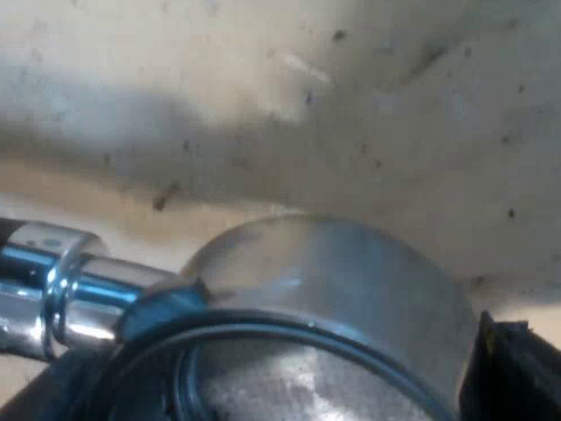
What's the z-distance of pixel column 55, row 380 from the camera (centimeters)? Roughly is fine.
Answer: 9cm
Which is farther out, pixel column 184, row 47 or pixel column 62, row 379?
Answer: Pixel column 184, row 47
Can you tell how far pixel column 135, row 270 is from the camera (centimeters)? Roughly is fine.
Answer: 14cm
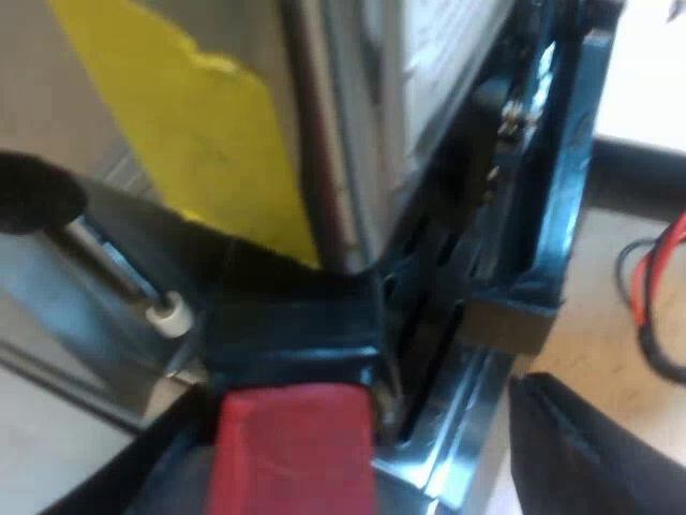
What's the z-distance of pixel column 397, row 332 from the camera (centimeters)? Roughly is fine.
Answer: 27cm
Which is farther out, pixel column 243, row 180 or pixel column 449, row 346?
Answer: Pixel column 449, row 346
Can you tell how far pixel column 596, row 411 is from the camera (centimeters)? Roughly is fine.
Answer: 10cm
